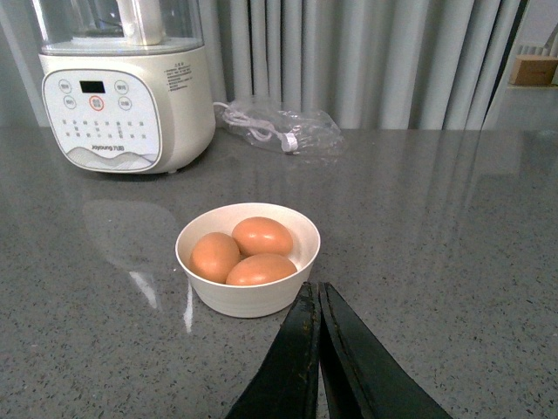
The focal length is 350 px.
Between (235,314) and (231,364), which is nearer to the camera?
(231,364)

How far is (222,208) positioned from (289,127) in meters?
0.304

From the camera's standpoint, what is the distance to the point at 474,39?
0.622 metres

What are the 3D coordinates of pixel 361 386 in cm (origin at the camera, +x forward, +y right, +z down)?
(6.2, 1.5, 3.1)

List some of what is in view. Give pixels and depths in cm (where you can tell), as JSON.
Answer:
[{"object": "cable", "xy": [290, 141]}, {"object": "cream bowl", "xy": [248, 298], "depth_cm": 24.8}]

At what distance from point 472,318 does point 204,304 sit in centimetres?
21.8

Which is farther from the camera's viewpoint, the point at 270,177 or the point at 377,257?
the point at 270,177

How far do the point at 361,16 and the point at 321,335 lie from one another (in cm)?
66.5

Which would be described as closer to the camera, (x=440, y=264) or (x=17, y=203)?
(x=440, y=264)

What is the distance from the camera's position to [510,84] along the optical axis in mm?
682

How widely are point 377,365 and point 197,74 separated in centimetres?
49.2

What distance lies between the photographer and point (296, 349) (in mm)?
71

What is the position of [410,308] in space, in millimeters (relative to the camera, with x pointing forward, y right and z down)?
(284, 107, 78)

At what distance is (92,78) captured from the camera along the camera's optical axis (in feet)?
1.356

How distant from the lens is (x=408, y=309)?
28.4 centimetres

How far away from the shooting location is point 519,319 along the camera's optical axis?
0.898 ft

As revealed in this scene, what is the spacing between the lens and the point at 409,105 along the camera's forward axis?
2.300 feet

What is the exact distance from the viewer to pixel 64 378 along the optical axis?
232 millimetres
